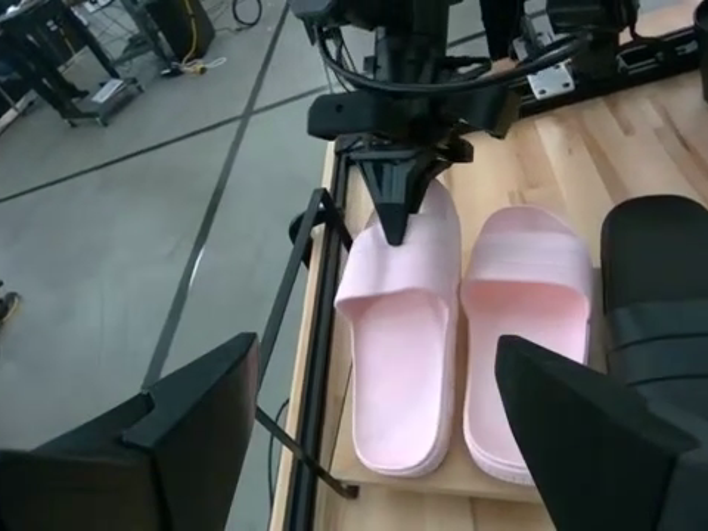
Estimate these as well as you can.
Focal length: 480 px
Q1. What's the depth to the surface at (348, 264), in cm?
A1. Roughly 42.7 centimetres from the viewpoint.

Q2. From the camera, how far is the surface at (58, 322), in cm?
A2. Maybe 230.0 centimetres.

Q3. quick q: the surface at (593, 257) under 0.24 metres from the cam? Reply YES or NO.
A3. NO.

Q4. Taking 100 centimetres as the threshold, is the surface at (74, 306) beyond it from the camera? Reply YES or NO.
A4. YES.

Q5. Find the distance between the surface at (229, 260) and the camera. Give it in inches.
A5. The camera is 84.4 inches from the surface at (229, 260).

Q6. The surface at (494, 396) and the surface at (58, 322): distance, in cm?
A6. Straight line: 251.2 centimetres.

